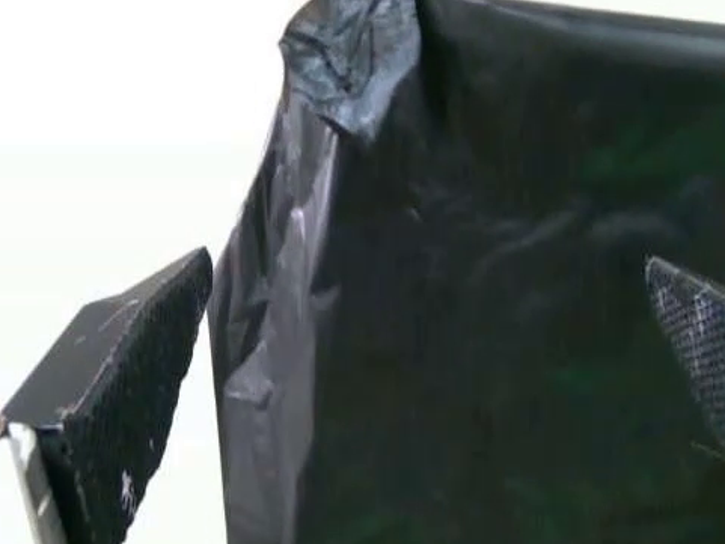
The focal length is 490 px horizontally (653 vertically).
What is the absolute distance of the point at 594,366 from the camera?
0.696 feet

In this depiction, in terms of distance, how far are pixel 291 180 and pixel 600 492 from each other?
7.31 inches

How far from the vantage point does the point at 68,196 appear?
383 millimetres

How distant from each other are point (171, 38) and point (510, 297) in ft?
0.801

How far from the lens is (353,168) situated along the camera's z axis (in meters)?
0.240

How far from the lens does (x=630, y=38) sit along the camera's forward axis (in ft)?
0.653

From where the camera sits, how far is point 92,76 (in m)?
0.349

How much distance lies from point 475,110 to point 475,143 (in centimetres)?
1.1

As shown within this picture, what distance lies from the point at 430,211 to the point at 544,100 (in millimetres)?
62

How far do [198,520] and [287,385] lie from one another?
167mm

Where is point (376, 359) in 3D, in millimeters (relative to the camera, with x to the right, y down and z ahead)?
(7, 33, 250)

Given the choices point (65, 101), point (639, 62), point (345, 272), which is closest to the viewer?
point (639, 62)

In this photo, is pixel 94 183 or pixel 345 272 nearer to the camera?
pixel 345 272

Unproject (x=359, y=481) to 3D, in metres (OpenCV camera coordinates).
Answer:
(-0.001, 0.083, 0.262)

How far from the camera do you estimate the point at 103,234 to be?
373 mm

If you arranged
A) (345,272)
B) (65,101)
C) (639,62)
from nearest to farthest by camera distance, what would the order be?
(639,62) → (345,272) → (65,101)

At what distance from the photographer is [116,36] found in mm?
333

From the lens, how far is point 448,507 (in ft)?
0.797

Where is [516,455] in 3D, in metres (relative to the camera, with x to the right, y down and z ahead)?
(0.072, 0.064, 0.228)

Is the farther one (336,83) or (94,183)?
(94,183)

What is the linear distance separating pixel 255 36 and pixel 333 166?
0.304 feet

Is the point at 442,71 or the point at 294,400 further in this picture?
the point at 294,400

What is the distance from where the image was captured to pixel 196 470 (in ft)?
1.229
